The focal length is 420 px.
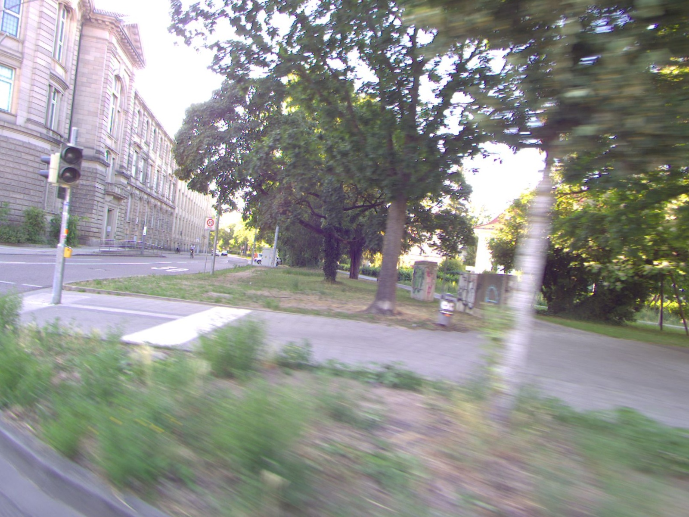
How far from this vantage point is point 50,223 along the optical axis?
1123 inches

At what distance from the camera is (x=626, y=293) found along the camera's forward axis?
19820 millimetres

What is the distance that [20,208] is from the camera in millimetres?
25782

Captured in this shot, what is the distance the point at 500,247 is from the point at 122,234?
3810 centimetres

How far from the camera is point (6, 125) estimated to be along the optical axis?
2459 centimetres

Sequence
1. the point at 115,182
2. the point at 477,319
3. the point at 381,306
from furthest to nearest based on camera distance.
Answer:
1. the point at 115,182
2. the point at 477,319
3. the point at 381,306

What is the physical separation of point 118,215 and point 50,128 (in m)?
10.8

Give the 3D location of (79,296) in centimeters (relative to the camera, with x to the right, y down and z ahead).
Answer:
(-639, 88, 994)

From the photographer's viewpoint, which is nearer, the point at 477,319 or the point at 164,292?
the point at 164,292

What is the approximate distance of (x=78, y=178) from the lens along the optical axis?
818cm

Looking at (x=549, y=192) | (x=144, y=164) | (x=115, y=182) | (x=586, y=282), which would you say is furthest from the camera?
(x=144, y=164)

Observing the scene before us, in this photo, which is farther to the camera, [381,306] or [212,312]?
[381,306]

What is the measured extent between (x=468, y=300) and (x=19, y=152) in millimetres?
27598

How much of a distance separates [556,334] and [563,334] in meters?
0.37

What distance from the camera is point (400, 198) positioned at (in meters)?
11.2

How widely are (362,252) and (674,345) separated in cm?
2015

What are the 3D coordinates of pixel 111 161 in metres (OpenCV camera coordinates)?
(-20.85, -8.29, 37.24)

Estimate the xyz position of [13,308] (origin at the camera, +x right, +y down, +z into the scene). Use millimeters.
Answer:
(-4538, 655, 5593)

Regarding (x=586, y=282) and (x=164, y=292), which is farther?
(x=586, y=282)

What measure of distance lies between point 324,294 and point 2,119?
2405 cm

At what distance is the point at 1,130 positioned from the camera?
24.6 meters

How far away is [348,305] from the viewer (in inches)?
519

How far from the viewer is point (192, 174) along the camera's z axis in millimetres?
20437
